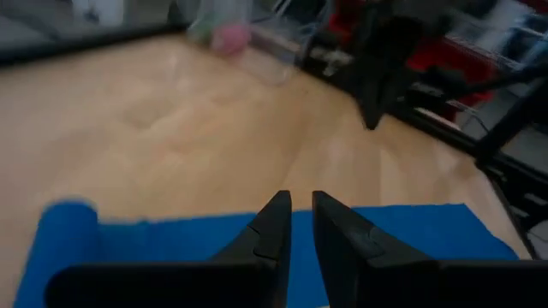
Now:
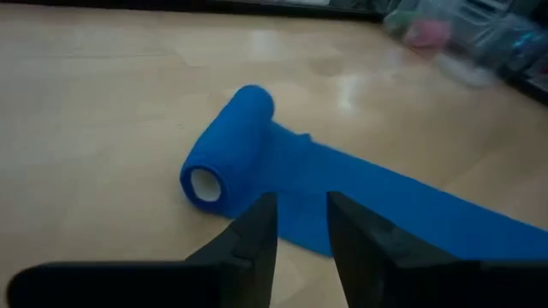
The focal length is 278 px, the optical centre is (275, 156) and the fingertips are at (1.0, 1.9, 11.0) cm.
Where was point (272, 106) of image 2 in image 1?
[94, 213]
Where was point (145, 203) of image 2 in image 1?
out of view
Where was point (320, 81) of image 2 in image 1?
[140, 138]
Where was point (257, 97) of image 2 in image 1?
[72, 211]
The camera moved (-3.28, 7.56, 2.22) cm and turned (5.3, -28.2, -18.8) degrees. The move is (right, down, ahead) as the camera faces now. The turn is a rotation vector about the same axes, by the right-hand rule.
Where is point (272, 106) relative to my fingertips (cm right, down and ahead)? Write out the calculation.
In image 1: (94, 213)
Lens distortion: small
Corrected for the turn = (94, 213) rotated by (-5.3, 28.2, 18.8) degrees = (238, 196)
Parallax in y = 196 − 106 = 90 px
Pixels from centre = 196 − 156 = 40 px
Depth = (focal length × move down − pixels from centre × move ahead) / parallax = (278 × 7.56 − 40 × 2.22) / 90 = (2101.68 − 88.8) / 90 = 2012.88 / 90 = 22.4 cm
Right of the camera = (x − centre x) × depth / focal length = (272 − 275) × 22.4 / 278 = -0.2 cm
Down from the camera = (y − centre y) × depth / focal length = (106 − 156) × 22.4 / 278 = -4.0 cm
From the fingertips = (right, down, depth) − fingertips = (-0.2, -4.0, 22.4) − (1.0, 1.9, 11.0) = (-1.2, -5.9, 11.4) cm
Would closing now pinch that exact spot? no
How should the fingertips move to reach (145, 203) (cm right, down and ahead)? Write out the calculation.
In image 1: out of view, so can't triangulate
Estimated depth ≈ 15.6 cm
Right of the camera = (x − centre x) × depth / focal length = (145 − 275) × 15.6 / 278 = -7.3 cm
Down from the camera = (y − centre y) × depth / focal length = (203 − 156) × 15.6 / 278 = 2.6 cm
From the fingertips = (right, down, depth) − fingertips = (-7.3, 2.6, 15.6) − (1.0, 1.9, 11.0) = (-8.3, 0.7, 4.6) cm
Would closing now pinch that exact spot? no
